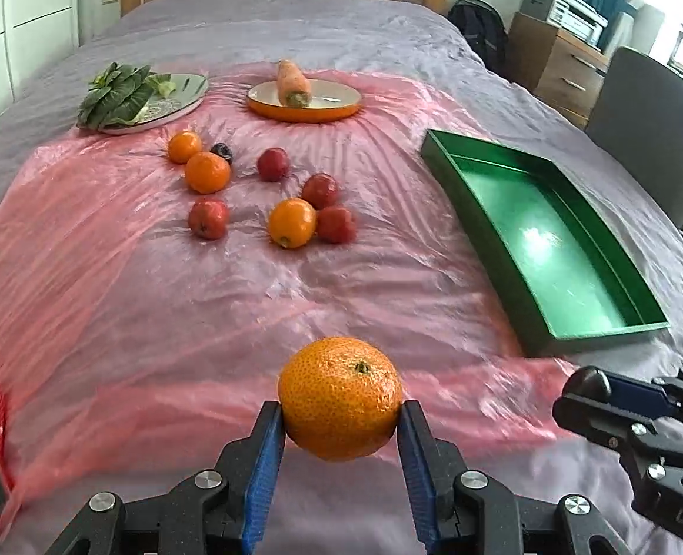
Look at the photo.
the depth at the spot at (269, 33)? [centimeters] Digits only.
83.6
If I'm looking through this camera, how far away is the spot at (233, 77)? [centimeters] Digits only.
52.6
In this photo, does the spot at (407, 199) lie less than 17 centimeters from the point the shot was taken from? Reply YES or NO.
NO
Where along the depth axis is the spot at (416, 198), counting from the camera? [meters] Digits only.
0.346
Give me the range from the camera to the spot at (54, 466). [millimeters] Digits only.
134
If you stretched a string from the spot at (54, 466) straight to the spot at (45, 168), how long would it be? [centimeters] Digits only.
32.5
